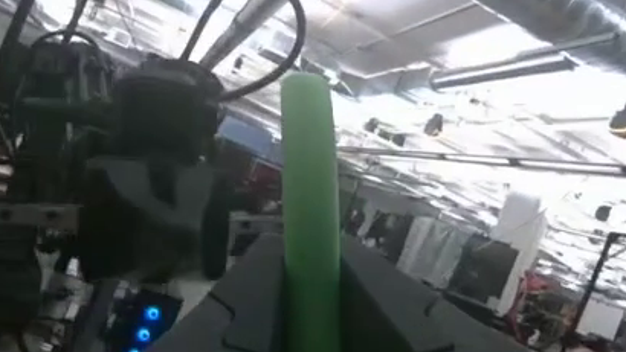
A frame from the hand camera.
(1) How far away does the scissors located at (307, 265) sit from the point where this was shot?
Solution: approx. 8.8 centimetres
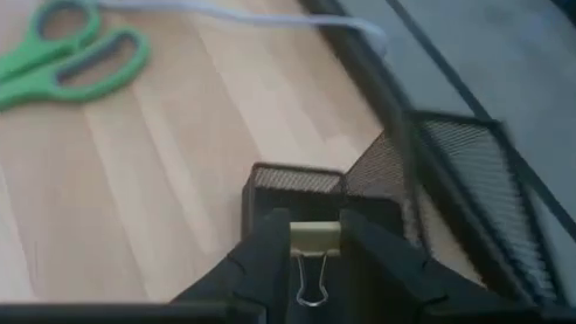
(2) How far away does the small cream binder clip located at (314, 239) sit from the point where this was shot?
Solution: approx. 10.4 centimetres
